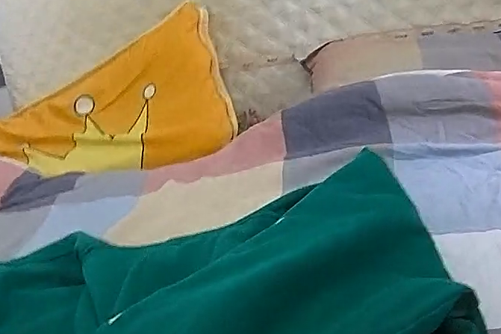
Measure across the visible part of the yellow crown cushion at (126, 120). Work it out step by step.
Physical size ≈ 43.2 cm
Endpoints: (40, 173), (220, 65)
Apparent size = √((220 − 40)² + (173 − 65)²) = 210 px
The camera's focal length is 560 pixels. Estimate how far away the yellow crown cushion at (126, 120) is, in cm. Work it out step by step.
Depth = focal length × physical size / apparent size = 560 × 43.2 / 210 = 115.2 cm
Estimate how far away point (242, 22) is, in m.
1.12
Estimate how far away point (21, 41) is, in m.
1.34
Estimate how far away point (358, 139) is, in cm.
78.7
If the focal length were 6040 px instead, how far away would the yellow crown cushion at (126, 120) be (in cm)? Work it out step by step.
Depth = focal length × physical size / apparent size = 6040 × 43.2 / 210 = 1242.5 cm
